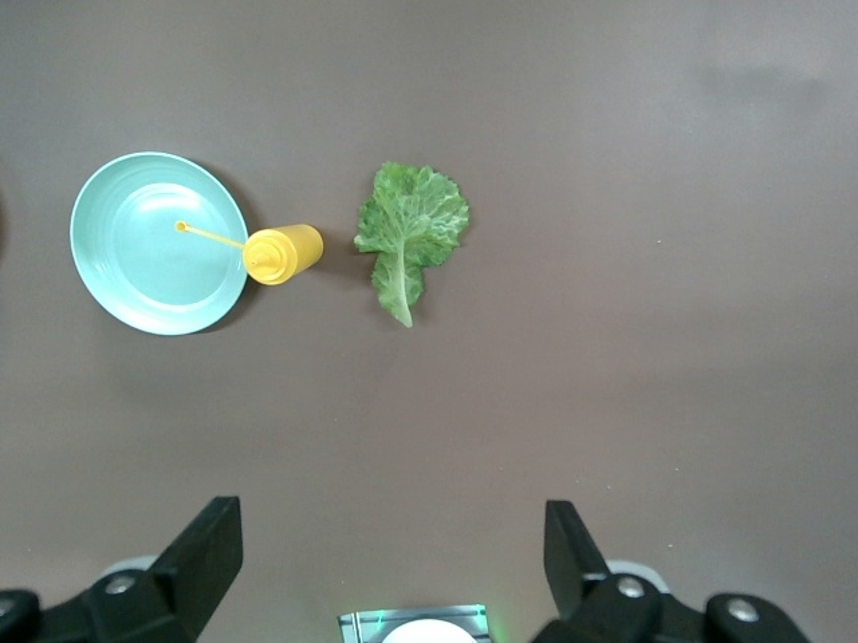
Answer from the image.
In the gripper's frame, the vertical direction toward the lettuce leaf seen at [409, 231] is up.
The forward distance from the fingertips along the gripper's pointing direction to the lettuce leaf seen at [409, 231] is 41.1 centimeters.
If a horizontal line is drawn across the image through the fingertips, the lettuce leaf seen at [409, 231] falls above it.
